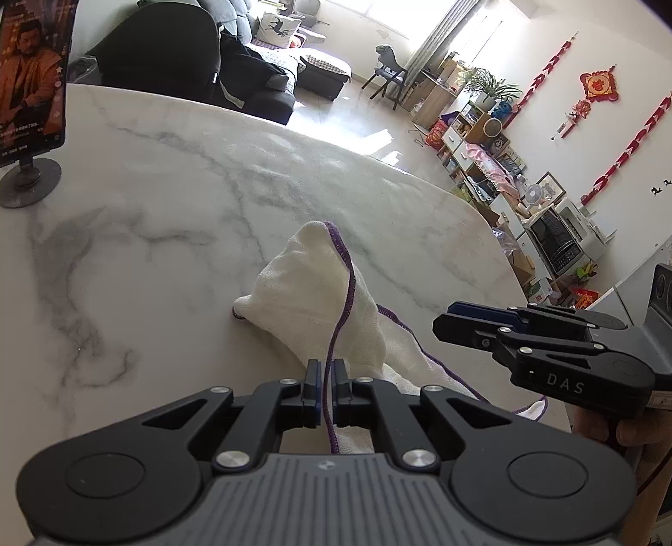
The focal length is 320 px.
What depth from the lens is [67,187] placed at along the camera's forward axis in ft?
0.749

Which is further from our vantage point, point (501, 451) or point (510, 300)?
point (510, 300)

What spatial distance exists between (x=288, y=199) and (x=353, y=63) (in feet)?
16.323

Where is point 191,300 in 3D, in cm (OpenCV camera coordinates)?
(-11.4, 2.1, 23.2)

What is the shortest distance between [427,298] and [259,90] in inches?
43.19

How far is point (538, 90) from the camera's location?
7.955ft

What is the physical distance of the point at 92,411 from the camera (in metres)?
0.144

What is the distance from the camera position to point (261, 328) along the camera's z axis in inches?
9.68

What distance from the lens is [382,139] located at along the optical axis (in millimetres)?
3002

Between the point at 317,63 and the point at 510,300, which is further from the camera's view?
the point at 317,63

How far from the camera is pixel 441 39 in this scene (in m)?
3.761

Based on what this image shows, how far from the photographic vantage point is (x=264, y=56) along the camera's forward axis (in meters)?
2.055

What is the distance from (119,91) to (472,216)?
71.1cm

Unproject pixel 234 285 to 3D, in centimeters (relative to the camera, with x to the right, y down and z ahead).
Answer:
(-8.6, 1.1, 25.9)

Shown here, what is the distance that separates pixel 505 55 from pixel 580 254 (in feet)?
9.912

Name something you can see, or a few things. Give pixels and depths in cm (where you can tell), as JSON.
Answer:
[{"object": "marble table", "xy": [165, 202], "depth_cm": 27.8}, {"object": "white towel", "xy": [309, 295]}]

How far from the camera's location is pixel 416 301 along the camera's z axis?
35.3 cm

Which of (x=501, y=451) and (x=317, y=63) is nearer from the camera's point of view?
(x=501, y=451)
